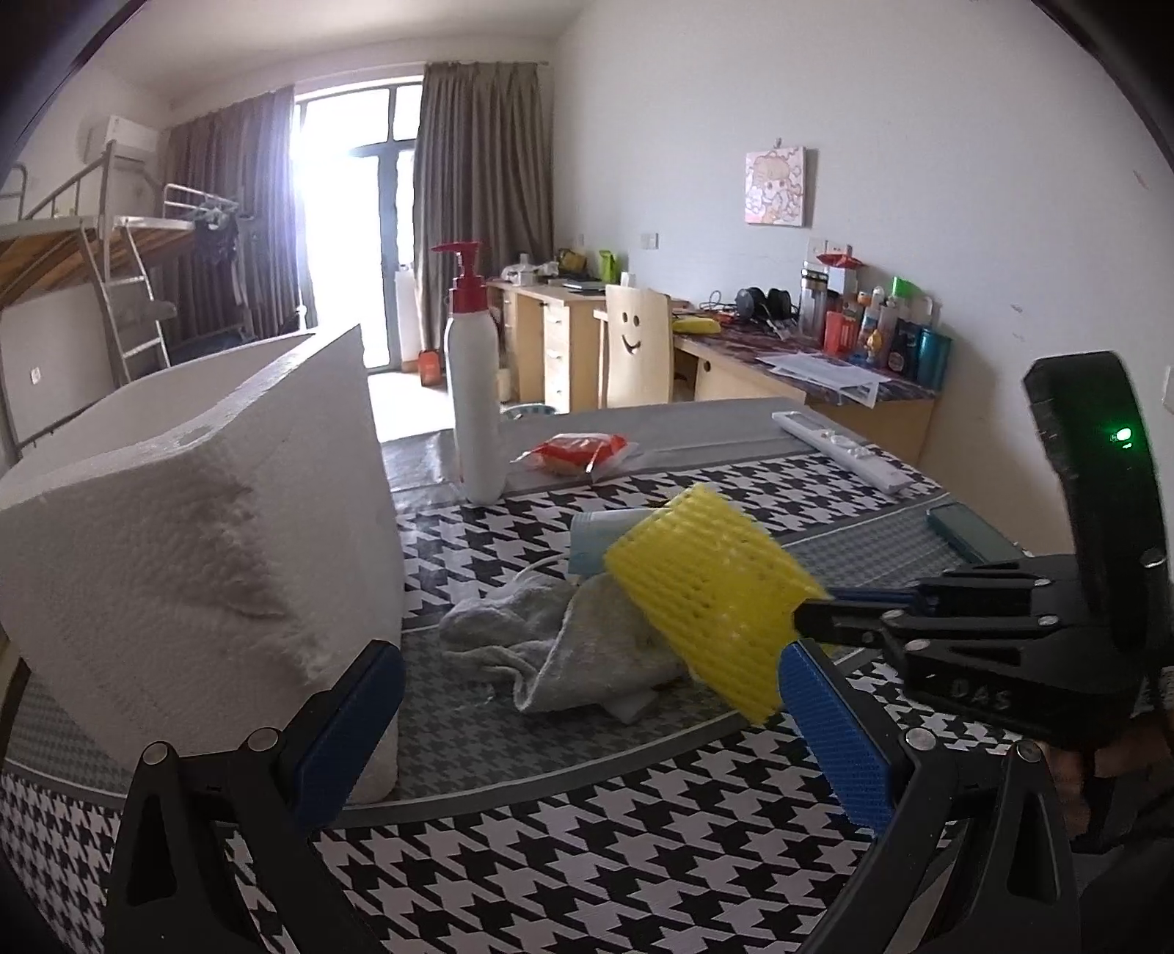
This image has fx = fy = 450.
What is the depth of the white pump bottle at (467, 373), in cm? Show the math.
Physical size ≈ 3.6 cm
Endpoints: (447, 376), (498, 370)
Size in pixels = √((498 - 447)² + (376 - 370)²) = 51 px
Depth = focal length × physical size / size in pixels = 450 × 3.6 / 51 = 31.8 cm
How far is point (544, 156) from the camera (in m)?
2.851
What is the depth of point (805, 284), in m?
1.016
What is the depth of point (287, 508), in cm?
10.3
